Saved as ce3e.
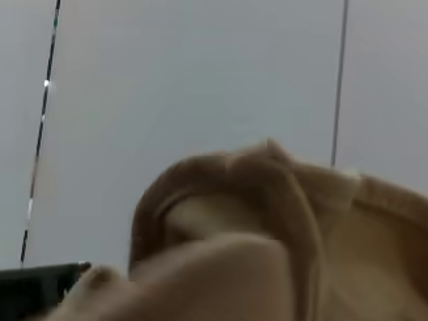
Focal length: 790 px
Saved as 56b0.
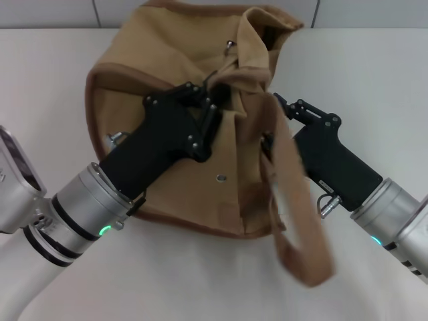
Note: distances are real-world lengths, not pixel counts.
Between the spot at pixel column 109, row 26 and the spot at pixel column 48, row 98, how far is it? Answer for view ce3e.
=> 105 millimetres.
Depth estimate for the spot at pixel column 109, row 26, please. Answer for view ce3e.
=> 842 millimetres.
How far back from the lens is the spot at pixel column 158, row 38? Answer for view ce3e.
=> 801 millimetres.
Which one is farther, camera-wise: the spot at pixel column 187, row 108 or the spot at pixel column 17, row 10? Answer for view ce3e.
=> The spot at pixel column 17, row 10.
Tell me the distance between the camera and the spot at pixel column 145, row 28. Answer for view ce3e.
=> 814 millimetres.
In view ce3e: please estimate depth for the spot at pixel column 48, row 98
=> 867 millimetres.
